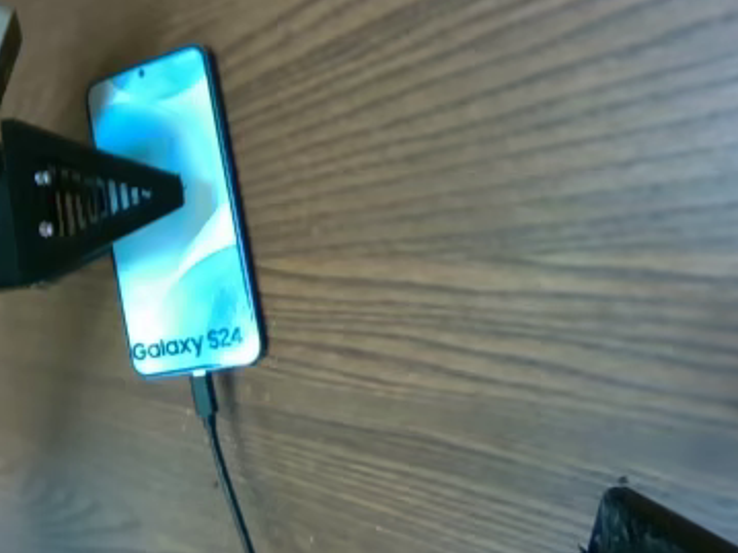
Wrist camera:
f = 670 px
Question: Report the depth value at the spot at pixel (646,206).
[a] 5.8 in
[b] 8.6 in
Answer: [b] 8.6 in

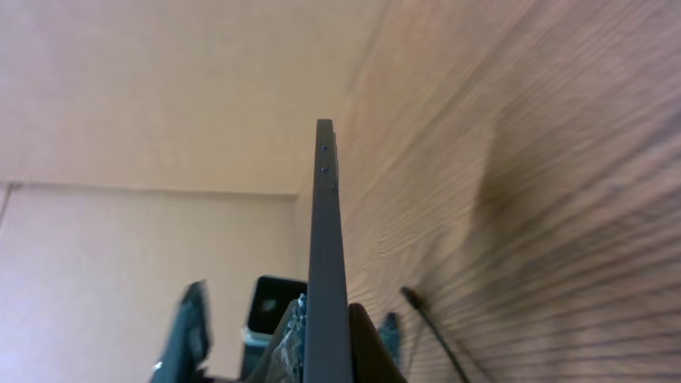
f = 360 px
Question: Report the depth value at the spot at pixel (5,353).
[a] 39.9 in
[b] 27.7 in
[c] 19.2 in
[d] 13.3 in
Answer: [b] 27.7 in

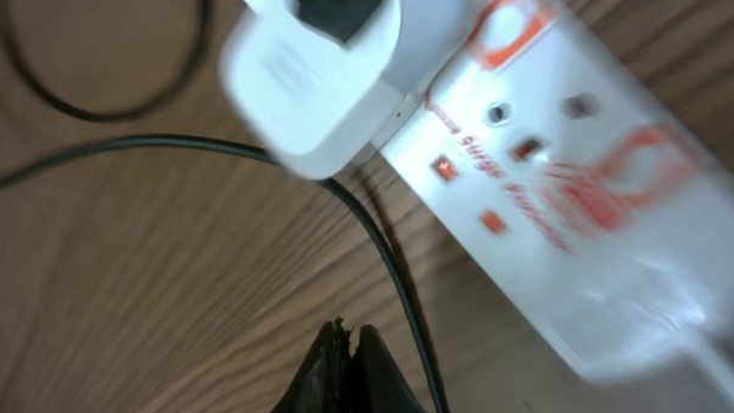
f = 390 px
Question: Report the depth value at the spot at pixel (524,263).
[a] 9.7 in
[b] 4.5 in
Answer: [b] 4.5 in

